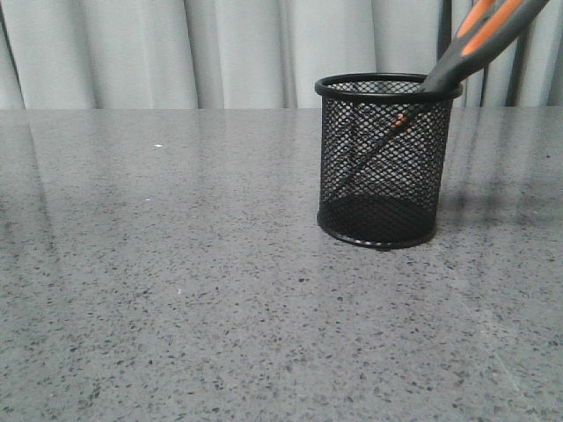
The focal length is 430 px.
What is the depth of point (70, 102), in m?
0.67
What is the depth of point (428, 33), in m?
0.66
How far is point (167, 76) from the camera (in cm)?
65.1
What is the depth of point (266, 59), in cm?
64.9
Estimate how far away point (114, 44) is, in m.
0.68
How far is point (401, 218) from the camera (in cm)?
26.3
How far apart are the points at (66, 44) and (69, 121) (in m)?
0.12
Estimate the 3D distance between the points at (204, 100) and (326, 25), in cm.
22.8
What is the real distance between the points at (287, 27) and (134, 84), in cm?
26.1
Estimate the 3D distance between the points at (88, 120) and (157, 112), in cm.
11.0
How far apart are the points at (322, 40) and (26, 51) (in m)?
0.43
